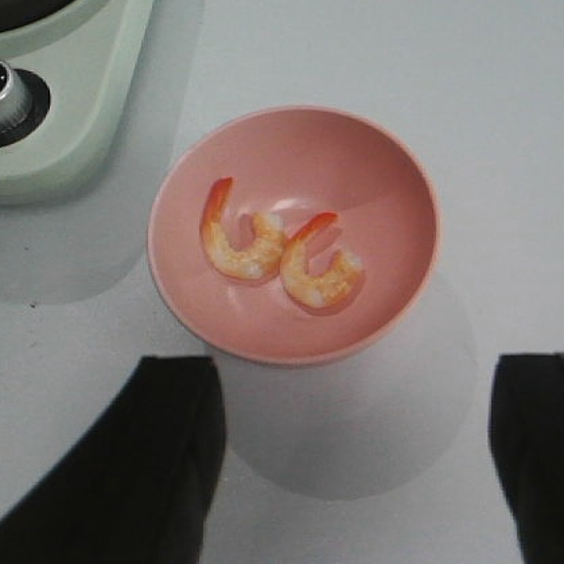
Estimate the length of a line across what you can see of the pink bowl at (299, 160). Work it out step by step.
Real span ≈ 13.1 cm
Edges: (148, 235), (438, 235)
Apparent span = 438 - 148 = 290 px
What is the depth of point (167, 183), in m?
0.315
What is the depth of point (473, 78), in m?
0.421
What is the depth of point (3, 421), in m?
0.323
